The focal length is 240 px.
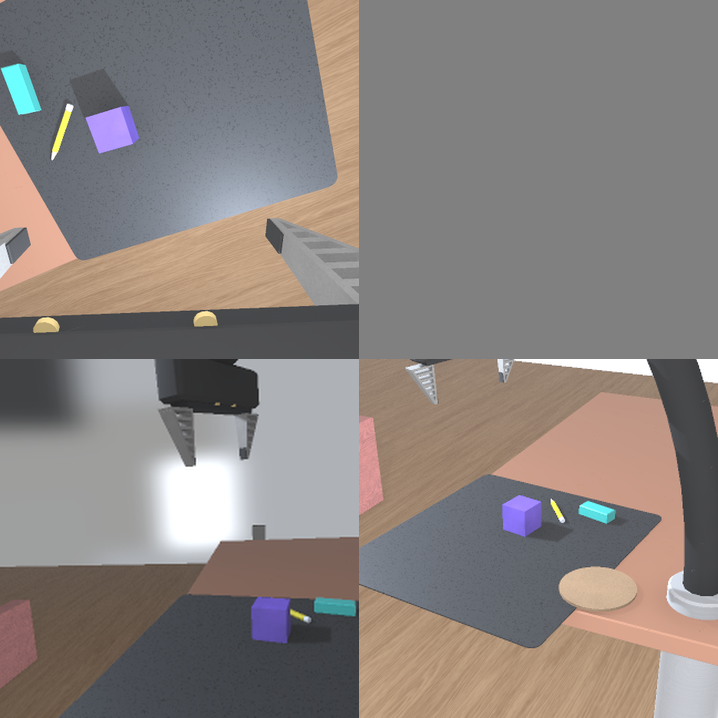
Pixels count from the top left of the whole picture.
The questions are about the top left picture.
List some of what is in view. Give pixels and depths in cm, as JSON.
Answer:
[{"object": "cube", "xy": [113, 129], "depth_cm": 27.7}, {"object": "block", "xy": [21, 88], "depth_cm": 28.8}, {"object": "pencil", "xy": [61, 129], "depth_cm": 31.3}]

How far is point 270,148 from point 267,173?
3.4 cm

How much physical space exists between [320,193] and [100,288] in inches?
57.41

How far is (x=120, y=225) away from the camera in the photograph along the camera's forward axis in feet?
1.198

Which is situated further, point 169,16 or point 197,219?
point 197,219

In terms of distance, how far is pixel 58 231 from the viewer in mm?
373

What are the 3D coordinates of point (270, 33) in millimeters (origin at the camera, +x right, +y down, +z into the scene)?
(103, -167, 284)

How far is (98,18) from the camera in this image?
0.918ft

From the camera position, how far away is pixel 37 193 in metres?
0.353

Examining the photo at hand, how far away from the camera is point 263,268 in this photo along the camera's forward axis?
151.5cm

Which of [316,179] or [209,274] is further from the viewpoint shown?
[209,274]

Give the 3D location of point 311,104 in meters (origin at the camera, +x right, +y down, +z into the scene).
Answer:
(0.162, -0.092, 0.308)

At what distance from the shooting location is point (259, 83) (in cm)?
30.1

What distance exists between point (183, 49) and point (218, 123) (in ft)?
0.320

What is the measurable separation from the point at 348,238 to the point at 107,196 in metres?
1.565

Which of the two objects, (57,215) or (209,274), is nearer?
(57,215)

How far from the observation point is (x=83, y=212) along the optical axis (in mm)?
359

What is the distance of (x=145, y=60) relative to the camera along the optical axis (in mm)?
293
